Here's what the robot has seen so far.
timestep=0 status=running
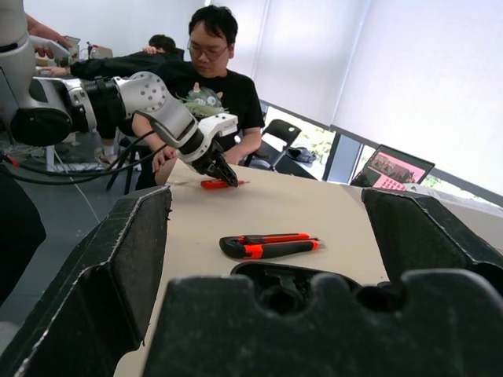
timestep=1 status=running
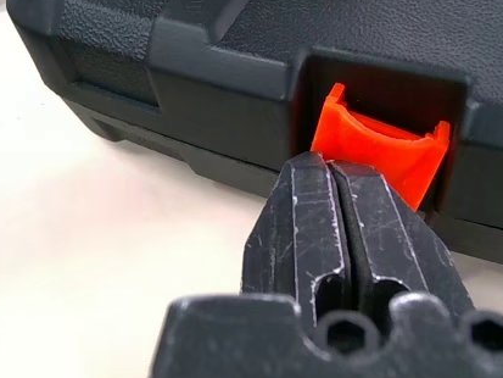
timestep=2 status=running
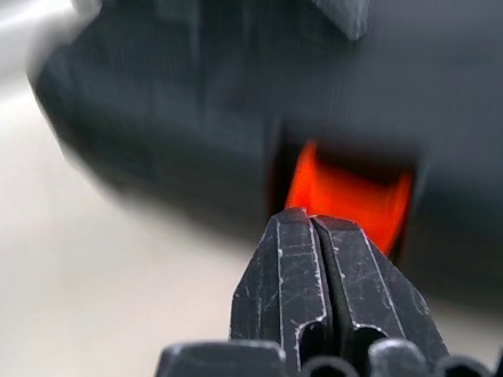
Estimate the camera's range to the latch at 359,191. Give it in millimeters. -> 107 mm
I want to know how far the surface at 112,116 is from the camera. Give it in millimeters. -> 137 mm
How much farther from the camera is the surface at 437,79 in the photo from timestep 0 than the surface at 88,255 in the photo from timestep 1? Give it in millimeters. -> 905 mm
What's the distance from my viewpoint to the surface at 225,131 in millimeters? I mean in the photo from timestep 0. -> 535 mm
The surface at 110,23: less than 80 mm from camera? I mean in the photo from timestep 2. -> No
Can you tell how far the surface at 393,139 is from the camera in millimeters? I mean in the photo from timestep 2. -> 111 mm
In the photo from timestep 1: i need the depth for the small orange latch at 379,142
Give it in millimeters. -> 92 mm
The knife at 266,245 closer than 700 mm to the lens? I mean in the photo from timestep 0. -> Yes
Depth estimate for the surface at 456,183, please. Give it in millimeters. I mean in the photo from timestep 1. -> 100 mm
